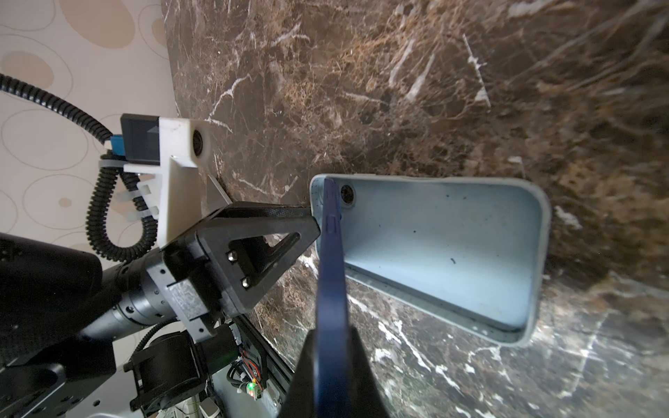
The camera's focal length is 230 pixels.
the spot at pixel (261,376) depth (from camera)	14 in
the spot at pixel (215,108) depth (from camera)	14 in
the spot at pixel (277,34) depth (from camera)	8 in
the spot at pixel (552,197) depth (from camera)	4 in
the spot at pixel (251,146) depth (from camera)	11 in
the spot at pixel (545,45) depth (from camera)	4 in
